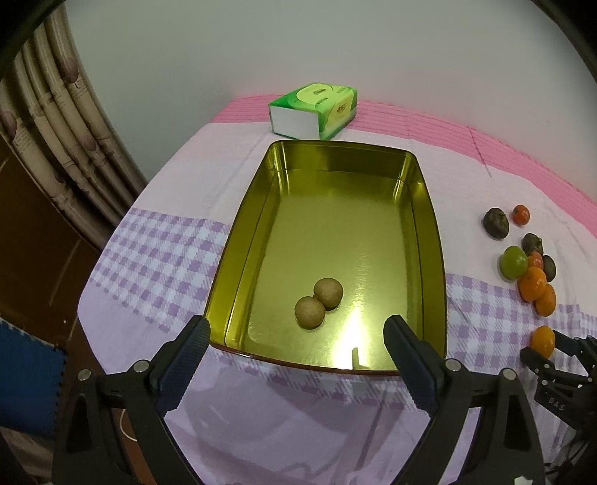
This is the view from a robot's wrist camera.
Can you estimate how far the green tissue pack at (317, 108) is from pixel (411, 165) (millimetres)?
152 mm
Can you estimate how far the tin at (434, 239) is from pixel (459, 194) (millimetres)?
151 mm
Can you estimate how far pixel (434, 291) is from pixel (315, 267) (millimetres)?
111 mm
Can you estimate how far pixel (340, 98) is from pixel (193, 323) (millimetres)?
363 mm
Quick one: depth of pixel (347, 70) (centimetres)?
36.4 cm
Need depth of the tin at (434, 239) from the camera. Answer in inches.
6.8 in
